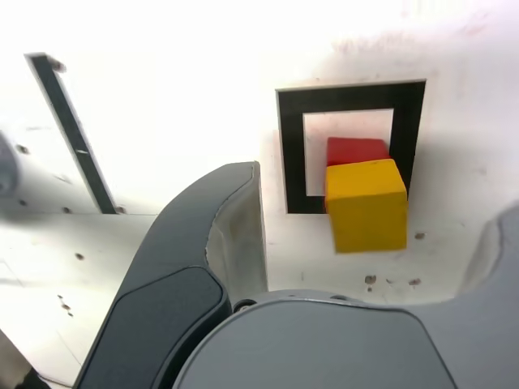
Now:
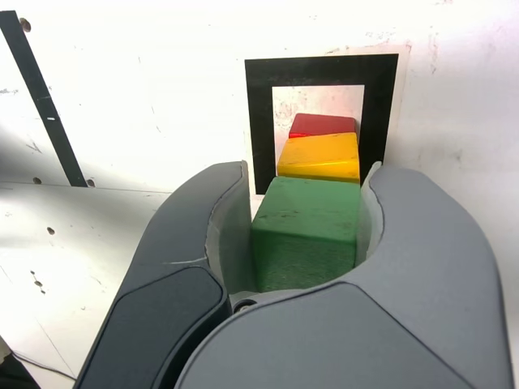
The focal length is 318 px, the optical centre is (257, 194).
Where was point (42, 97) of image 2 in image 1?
[73, 132]
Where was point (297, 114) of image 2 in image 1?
[328, 138]
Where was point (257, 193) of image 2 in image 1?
[289, 212]
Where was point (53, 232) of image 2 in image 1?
[82, 259]
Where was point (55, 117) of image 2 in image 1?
[87, 150]
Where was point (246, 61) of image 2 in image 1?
[277, 91]
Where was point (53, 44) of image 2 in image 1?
[85, 82]
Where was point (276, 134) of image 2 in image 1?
[308, 157]
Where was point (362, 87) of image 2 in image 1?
[391, 111]
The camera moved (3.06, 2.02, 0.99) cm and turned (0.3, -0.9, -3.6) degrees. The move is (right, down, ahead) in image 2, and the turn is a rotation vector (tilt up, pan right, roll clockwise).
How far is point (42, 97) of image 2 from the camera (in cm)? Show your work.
In image 1: (73, 132)
Lens distortion: small
With the camera's turn undone = (73, 132) rotated by (-0.3, 0.9, 3.6) degrees = (84, 123)
Shift in x = 84 - 42 = 42 px
Pixels from centre = 84 - 257 = -173 px
Depth = (focal length · move right - pixels from centre · move ahead) / shift = (318 · 3.06 - (-173) · 0.99) / 42 = (973.08 - (-171.27)) / 42 = 1144.35 / 42 = 27.2 cm
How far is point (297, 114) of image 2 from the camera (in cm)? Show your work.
In image 1: (328, 138)
Lens distortion: small
With the camera's turn undone = (328, 138) rotated by (-0.3, 0.9, 3.6) degrees = (337, 144)
Shift in x = 337 - 297 = 40 px
Pixels from centre = 337 - 257 = 80 px
Depth = (focal length · move right - pixels from centre · move ahead) / shift = (318 · 3.06 - 80 · 0.99) / 40 = (973.08 - 79.2) / 40 = 893.88 / 40 = 22.3 cm
